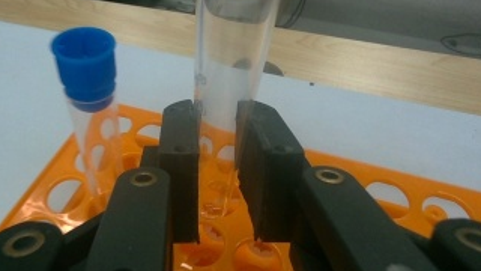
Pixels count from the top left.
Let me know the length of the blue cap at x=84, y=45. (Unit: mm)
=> 20 millimeters
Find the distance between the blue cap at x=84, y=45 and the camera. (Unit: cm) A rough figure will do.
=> 9 centimeters
